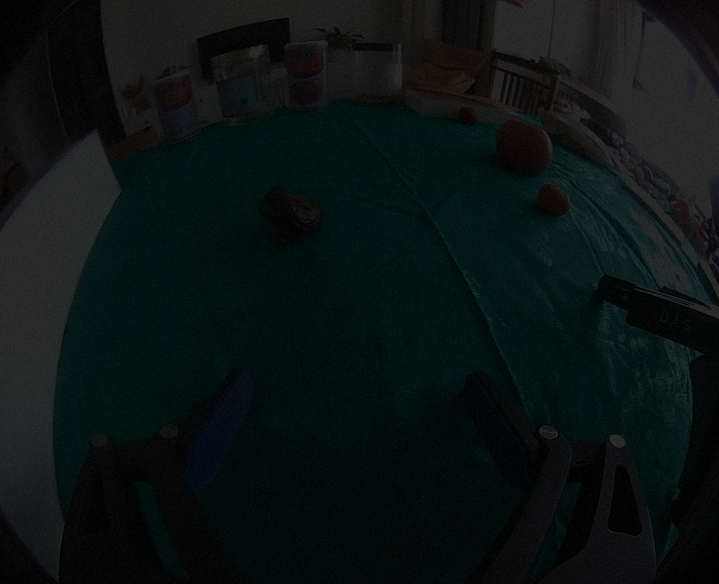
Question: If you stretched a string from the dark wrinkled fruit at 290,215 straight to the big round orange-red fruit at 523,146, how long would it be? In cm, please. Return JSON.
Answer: {"estimate_cm": 24.1}

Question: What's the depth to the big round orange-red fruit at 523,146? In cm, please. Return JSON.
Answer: {"estimate_cm": 21.3}

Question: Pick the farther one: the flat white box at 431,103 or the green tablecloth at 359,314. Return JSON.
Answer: {"estimate": "flat white box"}

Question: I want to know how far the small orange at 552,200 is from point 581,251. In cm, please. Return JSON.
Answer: {"estimate_cm": 5.1}

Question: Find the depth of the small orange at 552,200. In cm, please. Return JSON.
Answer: {"estimate_cm": 18.5}

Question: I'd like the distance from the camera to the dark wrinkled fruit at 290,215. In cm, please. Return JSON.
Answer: {"estimate_cm": 15.0}

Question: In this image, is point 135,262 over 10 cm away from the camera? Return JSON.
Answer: {"estimate": true}

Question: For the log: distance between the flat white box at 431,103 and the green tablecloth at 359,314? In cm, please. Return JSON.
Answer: {"estimate_cm": 37.2}

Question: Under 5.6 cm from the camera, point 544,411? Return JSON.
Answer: {"estimate": false}

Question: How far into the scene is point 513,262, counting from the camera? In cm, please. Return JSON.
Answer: {"estimate_cm": 15.9}

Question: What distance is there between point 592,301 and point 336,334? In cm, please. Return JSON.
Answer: {"estimate_cm": 17.3}

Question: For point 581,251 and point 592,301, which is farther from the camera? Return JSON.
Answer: {"estimate": "point 581,251"}

